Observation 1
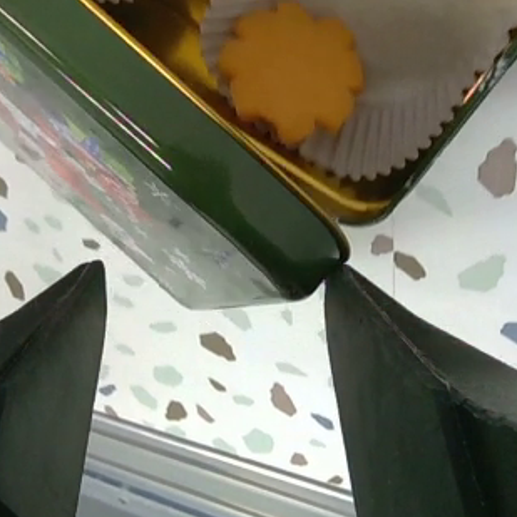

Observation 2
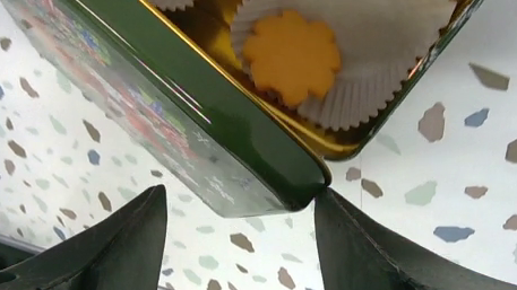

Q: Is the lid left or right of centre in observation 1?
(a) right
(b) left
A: b
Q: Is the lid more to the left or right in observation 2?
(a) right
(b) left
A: b
